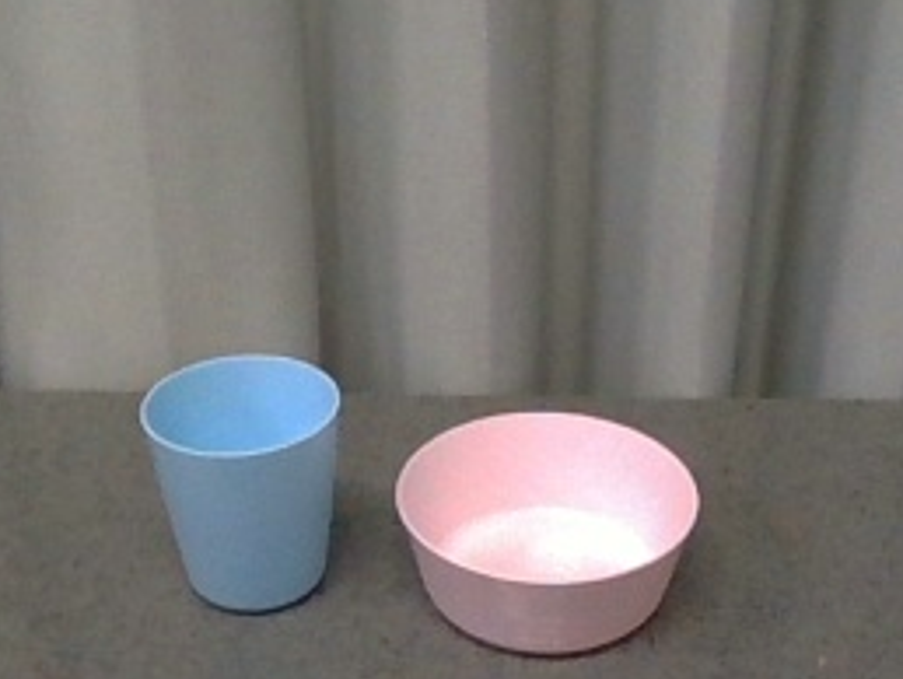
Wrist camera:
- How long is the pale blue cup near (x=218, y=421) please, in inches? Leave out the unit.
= 4.1
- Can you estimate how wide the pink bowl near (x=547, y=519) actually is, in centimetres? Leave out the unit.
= 11.3
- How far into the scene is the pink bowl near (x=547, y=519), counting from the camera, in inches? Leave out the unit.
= 24.1
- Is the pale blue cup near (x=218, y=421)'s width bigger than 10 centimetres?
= nope
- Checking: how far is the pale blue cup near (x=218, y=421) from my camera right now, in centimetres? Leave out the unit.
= 58.2
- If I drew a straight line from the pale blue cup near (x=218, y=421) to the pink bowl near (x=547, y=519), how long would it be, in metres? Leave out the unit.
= 0.149
